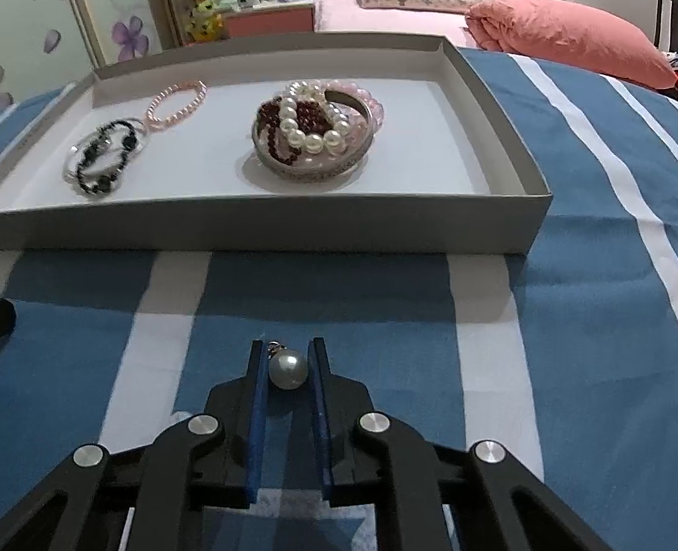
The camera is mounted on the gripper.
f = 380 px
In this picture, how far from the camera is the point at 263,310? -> approx. 14.4 cm
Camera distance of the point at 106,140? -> approx. 22.0 cm
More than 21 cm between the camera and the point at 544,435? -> no
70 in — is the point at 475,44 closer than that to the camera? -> yes
